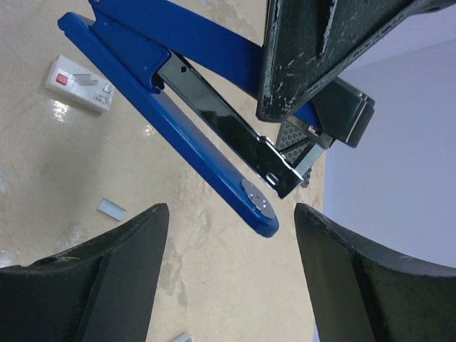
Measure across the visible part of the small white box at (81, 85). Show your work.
True size ≈ 3.1 cm
Opposite edges: (75, 100), (88, 70)
Apparent size = √((88 - 75)² + (100 - 70)²) = 33 px
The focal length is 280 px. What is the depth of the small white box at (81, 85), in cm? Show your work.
Depth = focal length × true size / apparent size = 280 × 3.1 / 33 = 26.3 cm
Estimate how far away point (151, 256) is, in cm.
11.7
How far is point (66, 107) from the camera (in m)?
0.261
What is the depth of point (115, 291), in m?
0.083
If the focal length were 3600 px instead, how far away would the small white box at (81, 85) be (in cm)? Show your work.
Depth = focal length × true size / apparent size = 3600 × 3.1 / 33 = 338.2 cm
